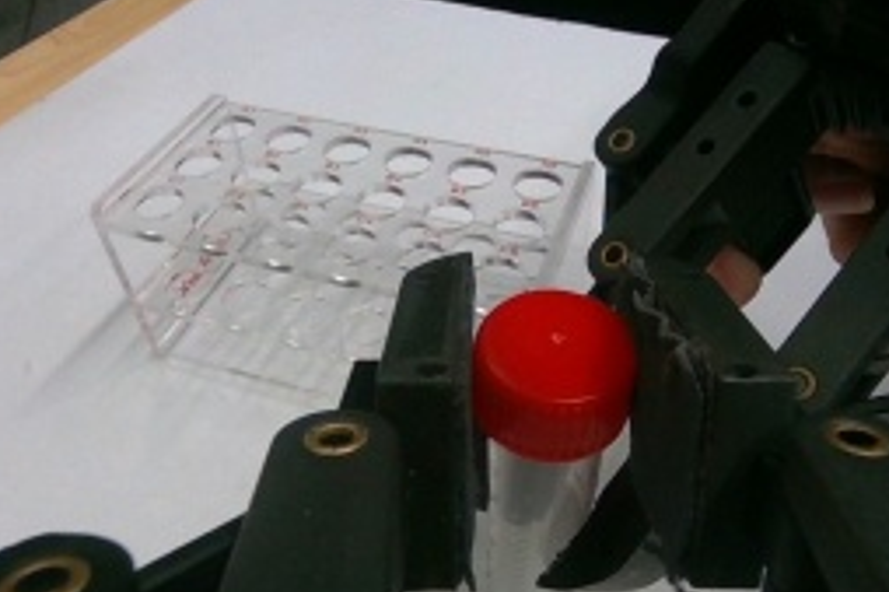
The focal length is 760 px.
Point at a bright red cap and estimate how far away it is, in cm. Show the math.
Position in the image: (554, 348)
Endpoints: (554, 292), (554, 460)
Size in pixels = 460 - 292 = 168 px
Physical size ≈ 2.2 cm
Distance from the camera = focal length · physical size / size in pixels = 760 · 2.2 / 168 = 10.0 cm
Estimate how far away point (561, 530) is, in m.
0.114
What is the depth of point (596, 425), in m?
0.097
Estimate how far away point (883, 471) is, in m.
0.066
